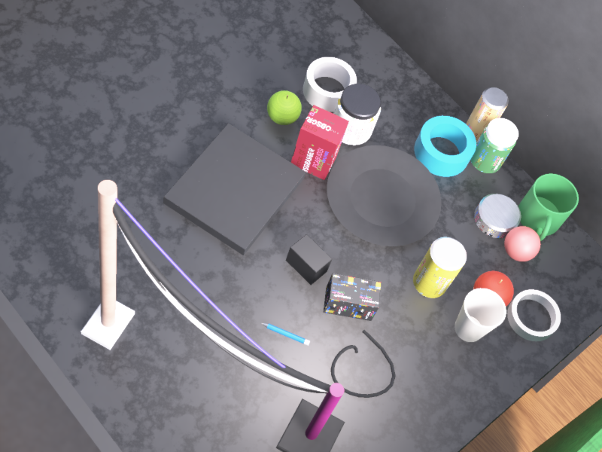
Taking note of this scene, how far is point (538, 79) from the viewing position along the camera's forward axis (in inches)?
82.69

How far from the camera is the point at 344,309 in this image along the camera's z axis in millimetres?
1724

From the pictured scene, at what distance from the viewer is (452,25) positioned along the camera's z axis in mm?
2224

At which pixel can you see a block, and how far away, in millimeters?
(308, 259), 1730 millimeters

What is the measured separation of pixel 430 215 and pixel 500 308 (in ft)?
0.806

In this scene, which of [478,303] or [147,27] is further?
[147,27]

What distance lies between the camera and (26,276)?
1.681 metres

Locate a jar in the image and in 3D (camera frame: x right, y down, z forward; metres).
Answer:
[494, 145], at (0.373, -0.154, 1.876)

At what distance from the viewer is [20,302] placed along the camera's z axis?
1.656m

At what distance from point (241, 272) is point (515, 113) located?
0.824 metres

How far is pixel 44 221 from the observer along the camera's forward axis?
5.701ft

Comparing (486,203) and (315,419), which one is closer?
(315,419)

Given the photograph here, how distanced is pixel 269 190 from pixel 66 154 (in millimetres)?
382

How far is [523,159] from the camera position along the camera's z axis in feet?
7.462

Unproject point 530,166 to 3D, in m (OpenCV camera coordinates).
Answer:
(0.534, -0.139, 2.268)

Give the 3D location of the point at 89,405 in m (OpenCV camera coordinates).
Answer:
(-0.345, 0.293, 1.590)

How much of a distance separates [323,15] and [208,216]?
58.0 cm

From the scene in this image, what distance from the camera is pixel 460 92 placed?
7.625ft

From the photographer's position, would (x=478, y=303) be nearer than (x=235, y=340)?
No
